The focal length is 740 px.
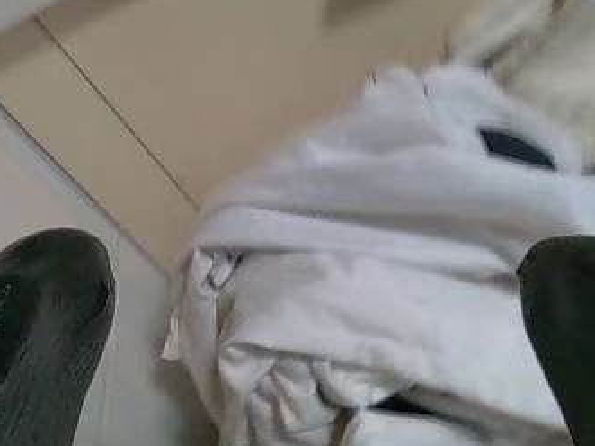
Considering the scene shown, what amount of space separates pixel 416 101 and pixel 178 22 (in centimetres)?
16.5

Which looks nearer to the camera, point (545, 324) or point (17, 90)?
point (545, 324)

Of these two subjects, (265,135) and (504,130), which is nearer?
(504,130)

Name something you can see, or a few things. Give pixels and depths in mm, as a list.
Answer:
- white cloth (432, 301): 305 mm

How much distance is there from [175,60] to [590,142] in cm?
25.0

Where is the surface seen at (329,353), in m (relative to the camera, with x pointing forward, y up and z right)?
(0.308, -0.054, 0.013)

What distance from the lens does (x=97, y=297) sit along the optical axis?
97 millimetres

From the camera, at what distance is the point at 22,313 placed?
71mm

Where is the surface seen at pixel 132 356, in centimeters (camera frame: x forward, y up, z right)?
(49.9, -9.2, -11.4)

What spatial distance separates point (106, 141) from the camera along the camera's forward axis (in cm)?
51.0

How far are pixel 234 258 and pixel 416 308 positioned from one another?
10.4 centimetres

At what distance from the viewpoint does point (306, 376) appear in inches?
12.47

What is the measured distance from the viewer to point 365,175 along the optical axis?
1.115 ft

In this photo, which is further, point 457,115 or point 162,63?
point 162,63

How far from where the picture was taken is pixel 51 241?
9.2cm

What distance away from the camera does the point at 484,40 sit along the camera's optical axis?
1.265ft

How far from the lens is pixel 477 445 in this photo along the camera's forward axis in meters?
0.297

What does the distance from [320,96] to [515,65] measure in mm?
144
